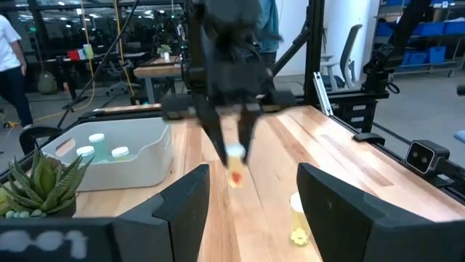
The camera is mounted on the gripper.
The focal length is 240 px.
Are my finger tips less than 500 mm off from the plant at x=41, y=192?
Yes

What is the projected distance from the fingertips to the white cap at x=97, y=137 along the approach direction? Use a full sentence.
For the fingertips to be even with the white cap at x=97, y=137, the arm must advance 32.8 cm.

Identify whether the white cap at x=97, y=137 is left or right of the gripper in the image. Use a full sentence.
With respect to the fingers, the white cap at x=97, y=137 is located on the left.

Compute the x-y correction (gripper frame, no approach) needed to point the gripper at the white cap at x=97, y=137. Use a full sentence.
The in-plane displacement from the gripper axis to the white cap at x=97, y=137 amounts to 27.8 cm left and 10.9 cm down.

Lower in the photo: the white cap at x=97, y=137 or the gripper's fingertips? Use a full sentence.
In the photo, the gripper's fingertips appear lower than the white cap at x=97, y=137.

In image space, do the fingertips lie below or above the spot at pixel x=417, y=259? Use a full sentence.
The fingertips appear above the spot at pixel x=417, y=259 in the photo.

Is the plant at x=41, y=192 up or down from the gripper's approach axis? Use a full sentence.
For pointing at the plant at x=41, y=192, the required vertical shift in the end effector's frame is down.

